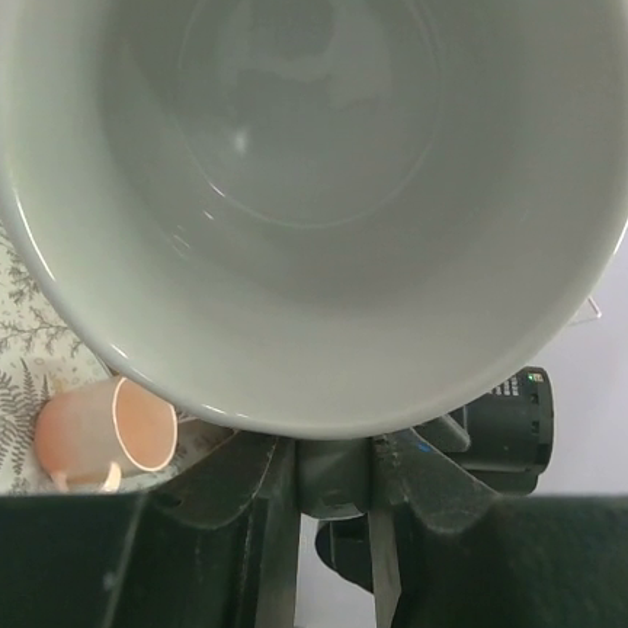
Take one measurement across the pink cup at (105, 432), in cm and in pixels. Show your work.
Physical size ≈ 8.2 cm
Opposite edges: (89, 384), (120, 474)
Size in pixels = √((120 − 89)² + (474 − 384)²) = 95 px
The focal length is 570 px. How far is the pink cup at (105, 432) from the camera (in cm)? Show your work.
Depth = focal length × physical size ÷ size in pixels = 570 × 8.2 ÷ 95 = 49.2 cm
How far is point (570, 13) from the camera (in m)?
0.08
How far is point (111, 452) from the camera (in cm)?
45.1
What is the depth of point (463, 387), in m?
0.09
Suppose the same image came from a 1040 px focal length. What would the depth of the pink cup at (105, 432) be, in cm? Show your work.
Depth = focal length × physical size ÷ size in pixels = 1040 × 8.2 ÷ 95 = 89.8 cm
